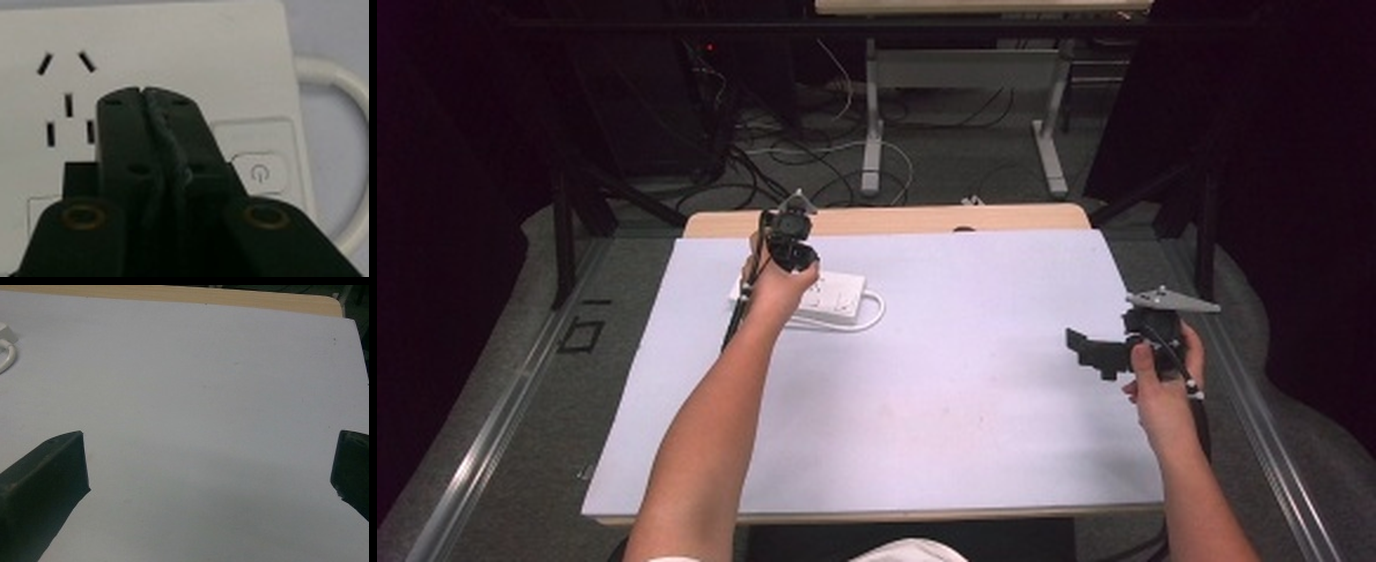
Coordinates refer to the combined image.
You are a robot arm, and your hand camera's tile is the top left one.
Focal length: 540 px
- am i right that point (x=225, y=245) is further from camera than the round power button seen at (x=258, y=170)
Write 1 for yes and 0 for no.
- 0
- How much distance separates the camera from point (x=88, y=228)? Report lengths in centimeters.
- The depth is 7.1 centimeters.
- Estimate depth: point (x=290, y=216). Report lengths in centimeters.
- I'd say 7.9 centimeters.
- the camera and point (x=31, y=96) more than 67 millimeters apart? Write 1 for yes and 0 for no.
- 1
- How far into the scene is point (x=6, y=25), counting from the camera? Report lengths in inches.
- That's 6.7 inches.
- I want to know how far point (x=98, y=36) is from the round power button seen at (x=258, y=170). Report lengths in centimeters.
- Best guess: 6.7 centimeters.
